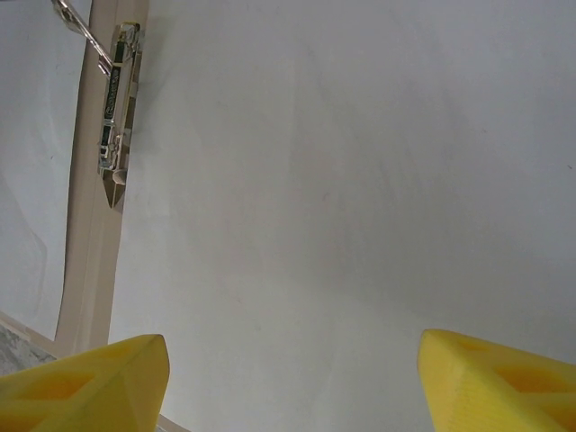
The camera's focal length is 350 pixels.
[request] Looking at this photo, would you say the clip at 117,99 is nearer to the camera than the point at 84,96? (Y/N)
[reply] Y
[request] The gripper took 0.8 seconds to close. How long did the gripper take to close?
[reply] 0.8 seconds
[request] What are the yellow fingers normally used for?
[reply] gripping objects
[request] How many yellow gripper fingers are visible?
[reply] two
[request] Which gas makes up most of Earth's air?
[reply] nitrogen
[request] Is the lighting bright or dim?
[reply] fairly dim
